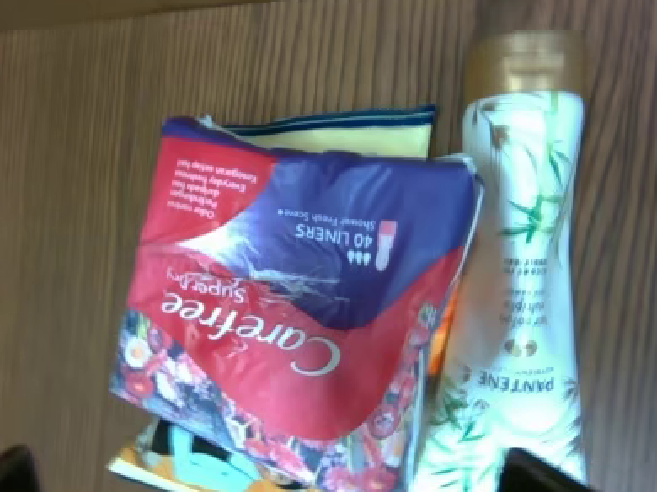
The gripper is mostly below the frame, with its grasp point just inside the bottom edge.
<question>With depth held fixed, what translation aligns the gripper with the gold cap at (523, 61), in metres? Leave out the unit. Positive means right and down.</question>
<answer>[0.103, -0.059]</answer>
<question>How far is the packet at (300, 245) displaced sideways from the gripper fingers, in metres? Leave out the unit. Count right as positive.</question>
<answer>0.012</answer>
